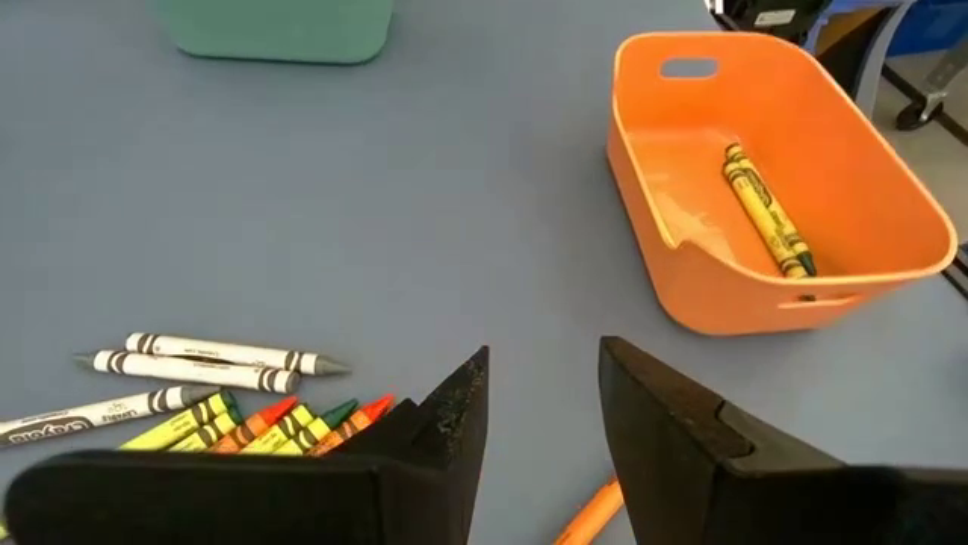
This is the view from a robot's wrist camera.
The orange plastic tray measures 11 centimeters across.
From the camera's viewpoint, the closer of the orange-red crayon at x=266, y=417 and the yellow crayon at x=744, y=189 is the orange-red crayon.
In the comparison between the orange plastic tray and the orange crayon at x=599, y=507, the closer to the camera is the orange crayon.
